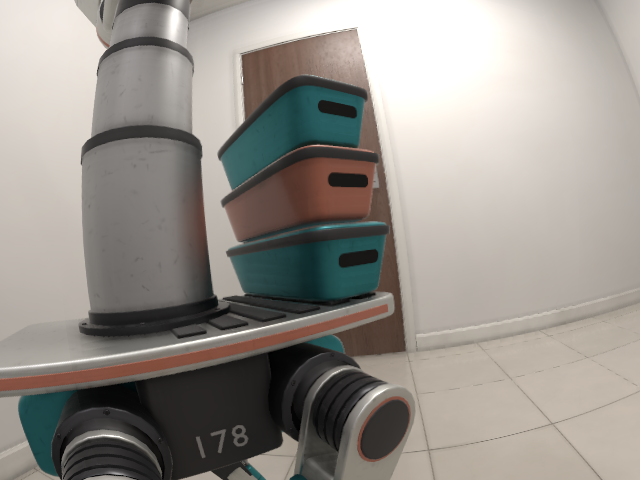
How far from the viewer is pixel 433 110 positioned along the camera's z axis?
67.72 inches

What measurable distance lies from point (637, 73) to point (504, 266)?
1.862m

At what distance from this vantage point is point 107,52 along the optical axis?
31.2cm

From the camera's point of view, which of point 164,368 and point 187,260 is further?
point 187,260

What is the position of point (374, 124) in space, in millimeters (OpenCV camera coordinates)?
(310, -656, 1783)

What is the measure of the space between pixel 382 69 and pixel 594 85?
1.500 m

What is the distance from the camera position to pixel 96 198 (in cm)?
29.3

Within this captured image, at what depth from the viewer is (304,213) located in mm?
373

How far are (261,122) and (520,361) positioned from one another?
148.0 centimetres

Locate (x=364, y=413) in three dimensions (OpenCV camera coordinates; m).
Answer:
(0.035, 0.136, 0.234)

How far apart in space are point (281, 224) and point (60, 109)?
50.77 inches

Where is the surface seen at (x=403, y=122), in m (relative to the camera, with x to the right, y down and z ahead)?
(0.473, -0.666, 1.751)

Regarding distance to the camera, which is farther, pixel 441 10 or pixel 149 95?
pixel 441 10

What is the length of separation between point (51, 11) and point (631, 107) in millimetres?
3404

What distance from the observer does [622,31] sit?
1.340 m

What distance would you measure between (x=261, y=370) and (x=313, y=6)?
231.4cm

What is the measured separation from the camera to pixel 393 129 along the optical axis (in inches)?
69.33

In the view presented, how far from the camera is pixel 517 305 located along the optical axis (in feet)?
5.305

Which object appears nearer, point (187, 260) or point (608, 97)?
point (187, 260)

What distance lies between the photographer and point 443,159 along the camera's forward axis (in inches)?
67.29

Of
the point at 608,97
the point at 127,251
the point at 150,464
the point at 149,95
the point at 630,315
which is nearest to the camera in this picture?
the point at 150,464

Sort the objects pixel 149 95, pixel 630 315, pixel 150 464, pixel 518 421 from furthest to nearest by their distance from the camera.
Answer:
pixel 630 315, pixel 518 421, pixel 149 95, pixel 150 464

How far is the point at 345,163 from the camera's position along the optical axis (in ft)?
1.210
